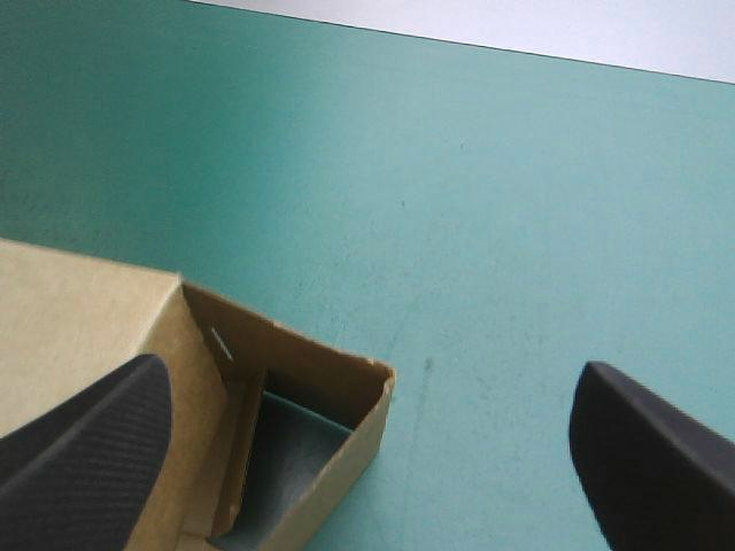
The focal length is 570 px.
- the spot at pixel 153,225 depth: 48 centimetres
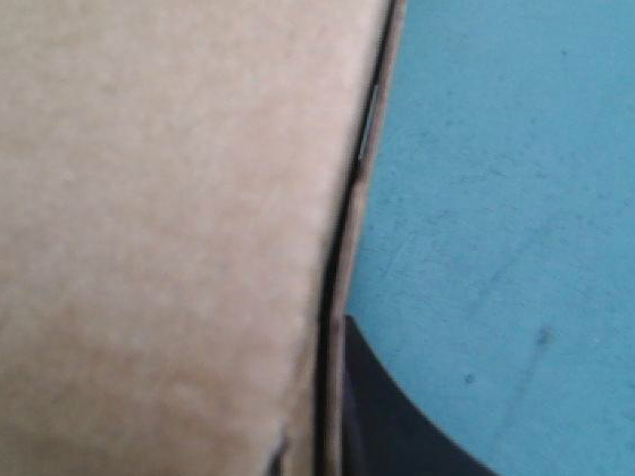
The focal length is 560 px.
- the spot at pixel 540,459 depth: 24 centimetres
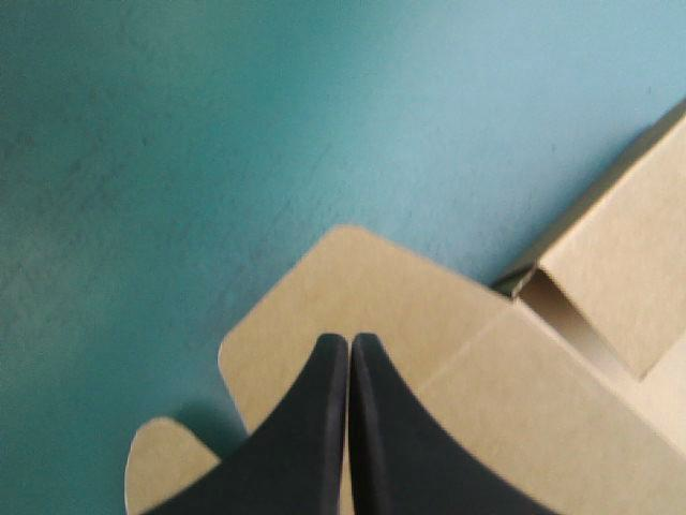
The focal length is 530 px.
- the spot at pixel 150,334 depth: 36 centimetres
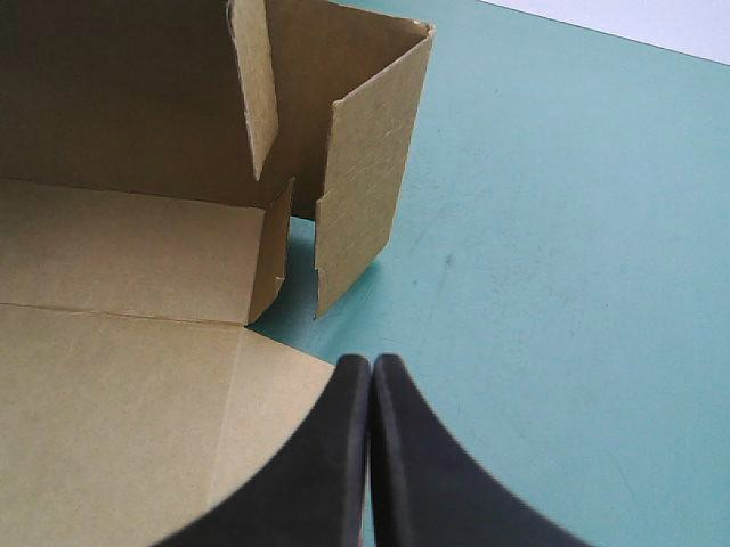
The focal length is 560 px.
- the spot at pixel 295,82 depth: 34 centimetres
